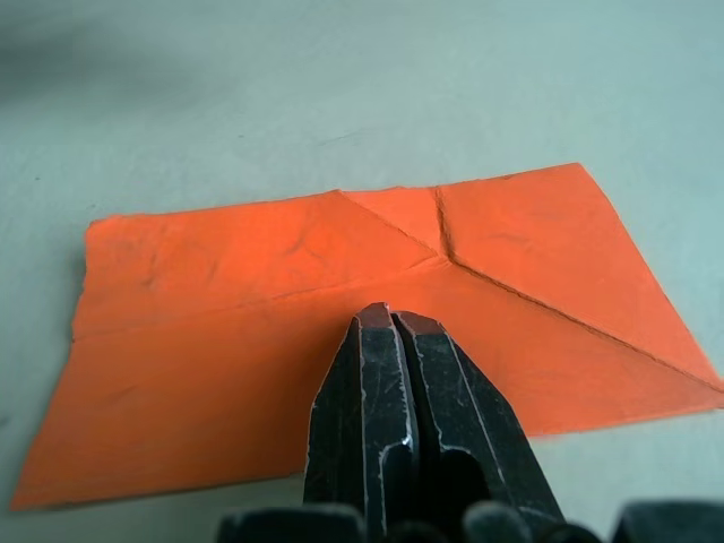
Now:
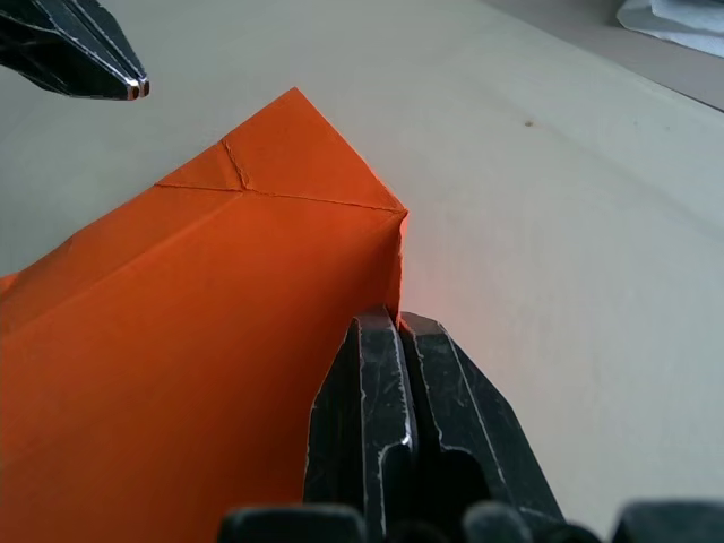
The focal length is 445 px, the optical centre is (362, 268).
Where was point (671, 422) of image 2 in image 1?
out of view
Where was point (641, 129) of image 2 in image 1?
out of view
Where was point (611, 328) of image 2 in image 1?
out of view
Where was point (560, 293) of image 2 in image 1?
out of view
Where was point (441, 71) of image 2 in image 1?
out of view
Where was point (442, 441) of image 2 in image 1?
on the gripper
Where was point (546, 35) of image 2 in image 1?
out of view
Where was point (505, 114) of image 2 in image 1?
out of view
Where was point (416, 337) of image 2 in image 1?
on the gripper
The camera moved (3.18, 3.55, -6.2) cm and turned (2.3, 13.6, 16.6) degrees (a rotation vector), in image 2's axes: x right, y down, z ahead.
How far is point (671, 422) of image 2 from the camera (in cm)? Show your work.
Same point in image 1: out of view, so can't triangulate
Depth by eye ≈ 11.8 cm
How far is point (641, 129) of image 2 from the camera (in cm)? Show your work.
Same point in image 1: out of view, so can't triangulate
Depth by eye ≈ 18.3 cm
